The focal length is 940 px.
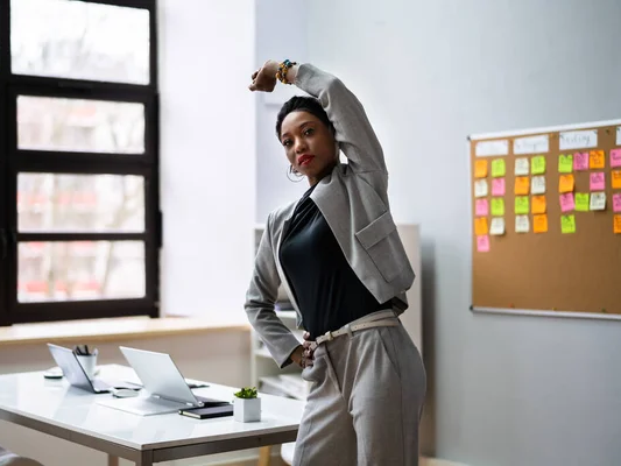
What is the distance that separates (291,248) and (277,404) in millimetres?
844

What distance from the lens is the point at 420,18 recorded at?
14.5 ft

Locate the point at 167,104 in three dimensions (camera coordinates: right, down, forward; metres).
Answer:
(-0.81, -0.73, 5.31)

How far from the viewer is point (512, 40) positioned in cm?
396

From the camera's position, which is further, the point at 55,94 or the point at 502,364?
the point at 55,94

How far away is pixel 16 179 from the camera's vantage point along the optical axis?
490 centimetres

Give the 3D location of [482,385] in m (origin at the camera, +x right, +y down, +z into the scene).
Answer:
(0.75, 0.66, 4.09)

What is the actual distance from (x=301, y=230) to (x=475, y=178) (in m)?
2.06

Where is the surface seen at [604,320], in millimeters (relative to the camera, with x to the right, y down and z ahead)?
(1121, 336, 3596)

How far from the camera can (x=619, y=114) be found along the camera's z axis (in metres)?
3.53

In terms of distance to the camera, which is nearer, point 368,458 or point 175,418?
point 368,458

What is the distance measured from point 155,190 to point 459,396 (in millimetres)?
2112

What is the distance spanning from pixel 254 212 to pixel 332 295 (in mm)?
2858

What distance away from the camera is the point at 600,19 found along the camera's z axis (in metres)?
3.60

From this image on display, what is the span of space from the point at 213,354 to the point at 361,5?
1920 millimetres

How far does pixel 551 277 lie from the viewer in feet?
12.5

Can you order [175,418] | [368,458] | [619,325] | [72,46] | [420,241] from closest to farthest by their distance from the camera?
[368,458]
[175,418]
[619,325]
[420,241]
[72,46]

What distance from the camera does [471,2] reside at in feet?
13.6

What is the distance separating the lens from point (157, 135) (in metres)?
5.32

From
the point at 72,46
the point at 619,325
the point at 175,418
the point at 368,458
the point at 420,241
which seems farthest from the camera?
the point at 72,46

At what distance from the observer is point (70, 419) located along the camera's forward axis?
8.63 feet

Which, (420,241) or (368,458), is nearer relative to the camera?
(368,458)

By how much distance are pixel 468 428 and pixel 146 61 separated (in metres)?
2.71
